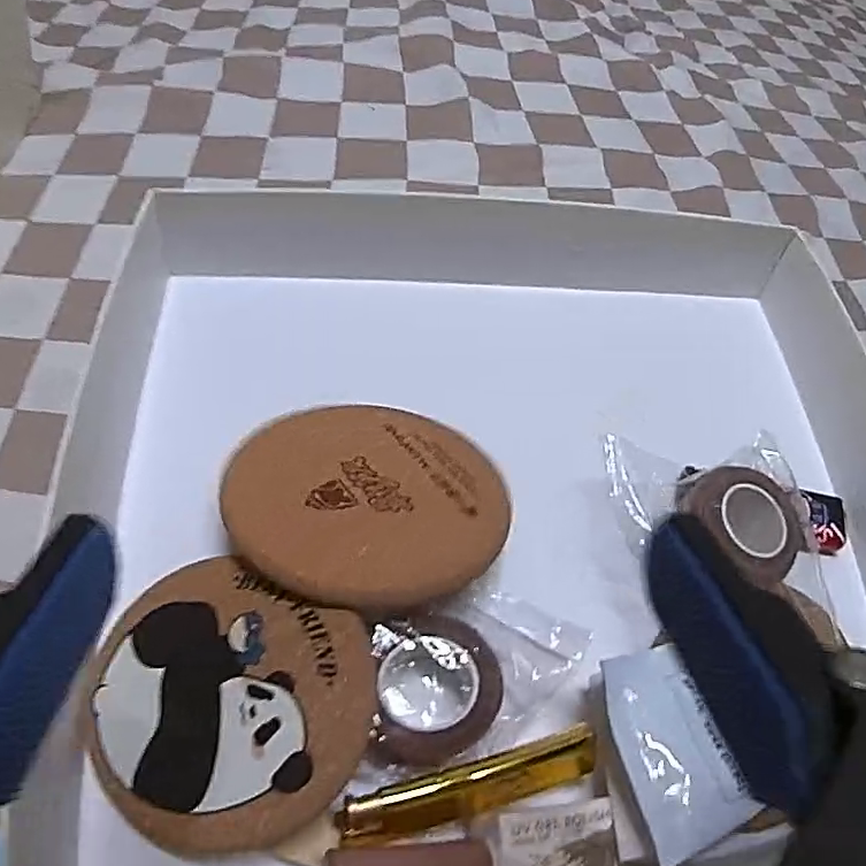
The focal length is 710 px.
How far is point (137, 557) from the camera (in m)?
0.235
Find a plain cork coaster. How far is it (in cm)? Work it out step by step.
Pixel: (366, 503)
Endpoints: (222, 471), (505, 545)
Size in the image = √((505 − 222)² + (545 − 471)²) = 293 px
Real size ≈ 9.5 cm
Depth = focal length × real size ÷ size in the image = 710 × 9.5 ÷ 293 = 23.0 cm
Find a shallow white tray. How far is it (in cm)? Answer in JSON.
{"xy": [464, 244], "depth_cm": 31.6}
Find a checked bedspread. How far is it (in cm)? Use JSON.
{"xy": [498, 60], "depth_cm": 46.7}
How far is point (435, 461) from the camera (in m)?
0.245
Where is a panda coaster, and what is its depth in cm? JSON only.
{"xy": [228, 698], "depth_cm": 18.1}
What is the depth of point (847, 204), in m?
0.409
